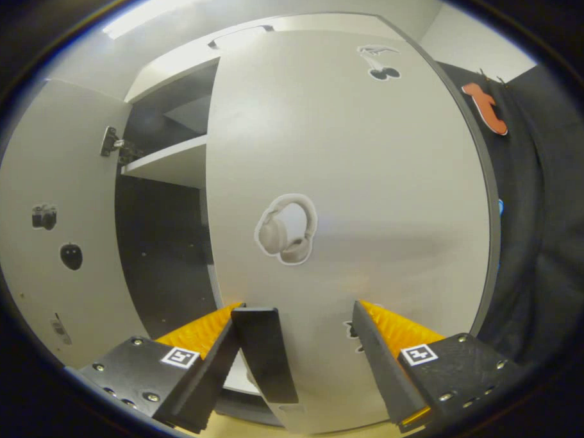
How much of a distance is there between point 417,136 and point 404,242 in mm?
97

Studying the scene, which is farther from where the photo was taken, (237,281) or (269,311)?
(237,281)

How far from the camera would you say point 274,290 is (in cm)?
14.0

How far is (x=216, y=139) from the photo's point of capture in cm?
14.7

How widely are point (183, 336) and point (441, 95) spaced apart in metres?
0.298

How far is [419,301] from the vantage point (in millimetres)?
127

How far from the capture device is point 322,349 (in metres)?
0.134

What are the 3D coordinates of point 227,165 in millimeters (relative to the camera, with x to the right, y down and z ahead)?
(-48, -46, 145)

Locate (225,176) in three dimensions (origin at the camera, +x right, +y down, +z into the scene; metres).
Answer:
(-0.049, -0.036, 0.145)

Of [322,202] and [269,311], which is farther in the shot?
[322,202]

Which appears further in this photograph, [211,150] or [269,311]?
[211,150]

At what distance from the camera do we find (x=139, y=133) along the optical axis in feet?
0.891

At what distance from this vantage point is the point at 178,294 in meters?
0.381

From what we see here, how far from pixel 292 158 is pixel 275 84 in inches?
3.34

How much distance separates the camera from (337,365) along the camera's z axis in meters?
0.131

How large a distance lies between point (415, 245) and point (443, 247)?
2.7 centimetres

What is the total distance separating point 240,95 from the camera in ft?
0.480

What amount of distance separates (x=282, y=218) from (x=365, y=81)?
15.3 centimetres

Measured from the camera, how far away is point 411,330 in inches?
3.37

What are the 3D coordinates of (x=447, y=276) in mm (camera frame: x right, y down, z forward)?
(123, 53, 125)

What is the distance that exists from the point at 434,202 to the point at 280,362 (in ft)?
0.582
